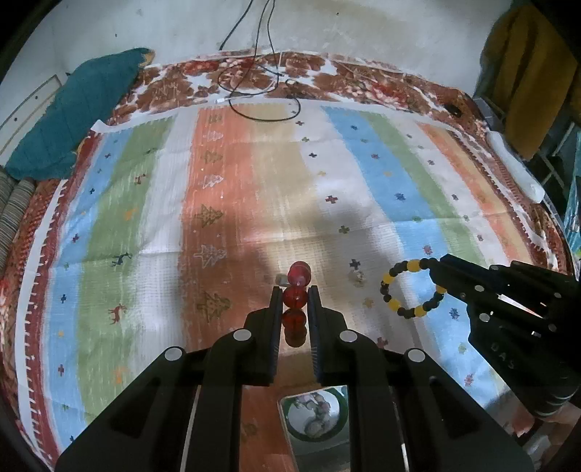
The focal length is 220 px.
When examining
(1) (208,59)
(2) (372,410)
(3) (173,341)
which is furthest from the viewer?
(1) (208,59)

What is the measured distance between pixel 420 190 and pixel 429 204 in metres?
0.035

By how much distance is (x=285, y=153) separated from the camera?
39.7 cm

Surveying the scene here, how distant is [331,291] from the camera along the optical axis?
27.3 cm

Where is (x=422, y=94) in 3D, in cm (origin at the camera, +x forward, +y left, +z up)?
(68.2, -54.0, 61.3)

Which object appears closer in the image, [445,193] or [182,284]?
[182,284]

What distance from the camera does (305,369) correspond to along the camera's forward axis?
0.219 metres

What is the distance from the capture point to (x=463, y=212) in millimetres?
397

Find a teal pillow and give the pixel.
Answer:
[73, 120]

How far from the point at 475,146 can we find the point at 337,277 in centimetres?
89.5

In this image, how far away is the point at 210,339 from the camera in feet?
0.714

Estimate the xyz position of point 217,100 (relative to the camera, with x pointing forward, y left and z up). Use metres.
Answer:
(0.484, 0.204, 0.369)

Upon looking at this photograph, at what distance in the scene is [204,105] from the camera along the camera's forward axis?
1.531 ft

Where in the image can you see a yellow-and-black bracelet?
(412,287)

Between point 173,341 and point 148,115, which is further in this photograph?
point 148,115

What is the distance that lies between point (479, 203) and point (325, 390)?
22.38 inches

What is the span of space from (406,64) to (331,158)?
839 millimetres

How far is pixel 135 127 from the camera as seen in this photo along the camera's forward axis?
41.1 cm

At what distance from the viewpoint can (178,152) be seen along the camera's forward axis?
0.367 m
